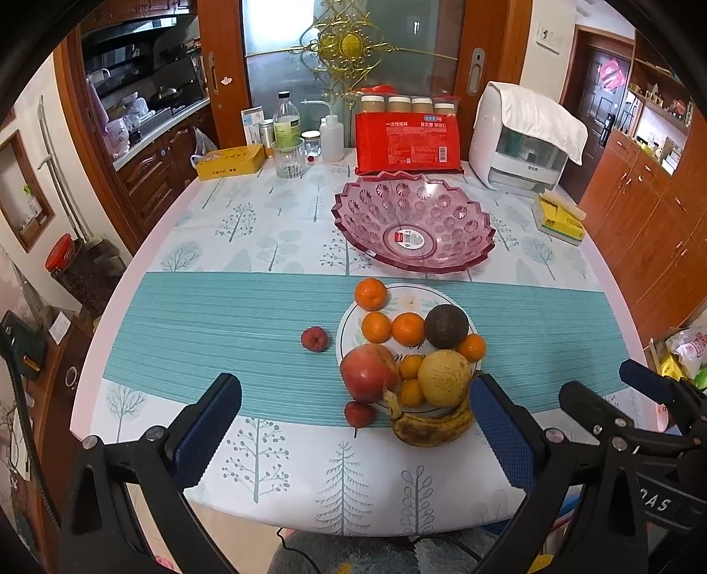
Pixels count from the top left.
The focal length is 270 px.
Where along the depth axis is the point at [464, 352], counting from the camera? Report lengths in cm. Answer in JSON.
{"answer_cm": 32.2}

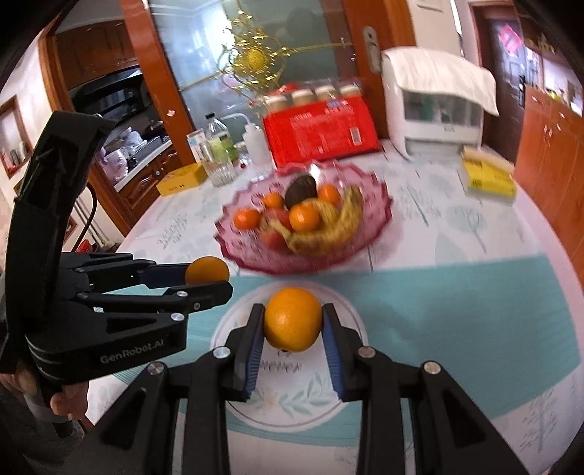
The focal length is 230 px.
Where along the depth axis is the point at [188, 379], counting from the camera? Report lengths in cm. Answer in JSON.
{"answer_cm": 6.6}

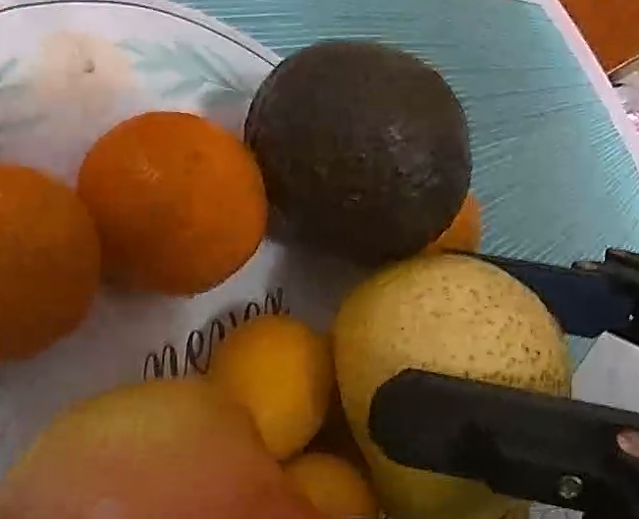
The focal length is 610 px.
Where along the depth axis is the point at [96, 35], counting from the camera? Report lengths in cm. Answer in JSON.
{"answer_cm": 17.2}

